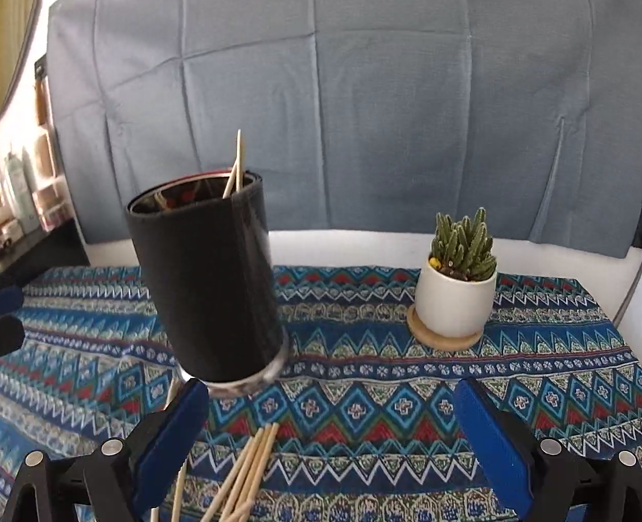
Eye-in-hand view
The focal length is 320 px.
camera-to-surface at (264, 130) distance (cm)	43.9
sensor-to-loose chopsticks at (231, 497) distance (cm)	16.2
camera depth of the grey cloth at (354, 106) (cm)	40.3
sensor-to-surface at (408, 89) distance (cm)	37.8
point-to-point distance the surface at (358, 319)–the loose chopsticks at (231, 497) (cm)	21.7
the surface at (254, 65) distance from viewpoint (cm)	39.0
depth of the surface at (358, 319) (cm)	32.9
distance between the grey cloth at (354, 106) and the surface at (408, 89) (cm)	8.0
